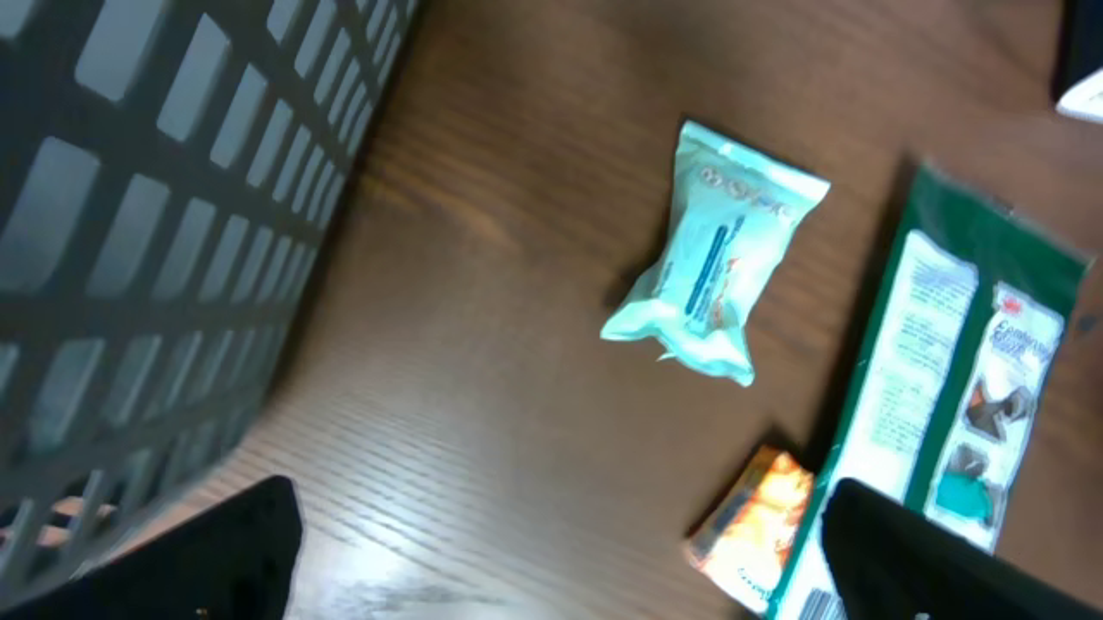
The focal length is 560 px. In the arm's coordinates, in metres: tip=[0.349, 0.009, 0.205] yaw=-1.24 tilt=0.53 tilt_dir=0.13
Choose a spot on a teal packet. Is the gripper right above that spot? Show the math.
Teal packet: pixel (745, 197)
Where the gripper would land: (509, 396)
Error right in the picture ≈ 0.121 m
Error up in the picture ≈ 0.106 m
Picture right, in the arm's axes = (cos(yaw), sin(yaw)) = (cos(-1.24), sin(-1.24)) = (0.325, -0.946)
Picture up, in the arm's axes = (-sin(yaw), cos(yaw)) = (0.946, 0.325)
Move = error right × picture right + error up × picture up = 0.121 × (0.325, -0.946) + 0.106 × (0.946, 0.325) = (0.140, -0.080) m
Target = tip + move = (0.349, 0.009) + (0.140, -0.080) = (0.489, -0.071) m
Length of the move = √(0.140² + (-0.080)²) = 0.161 m
Lined up (within 0.02 m)? 0.161 ≥ 0.02, so no
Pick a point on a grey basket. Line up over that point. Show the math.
Grey basket: pixel (190, 104)
Where the gripper would land: (509, 396)
Error right in the picture ≈ -0.076 m
Error up in the picture ≈ 0.079 m
Picture right, in the arm's axes = (cos(yaw), sin(yaw)) = (cos(-1.24), sin(-1.24)) = (0.325, -0.946)
Picture up, in the arm's axes = (-sin(yaw), cos(yaw)) = (0.946, 0.325)
Move = error right × picture right + error up × picture up = -0.076 × (0.325, -0.946) + 0.079 × (0.946, 0.325) = (0.050, 0.098) m
Target = tip + move = (0.349, 0.009) + (0.050, 0.098) = (0.399, 0.107) m
Length of the move = √(0.050² + 0.098²) = 0.110 m
Lined up to begin with (within 0.02 m)? 0.110 ≥ 0.02, so no
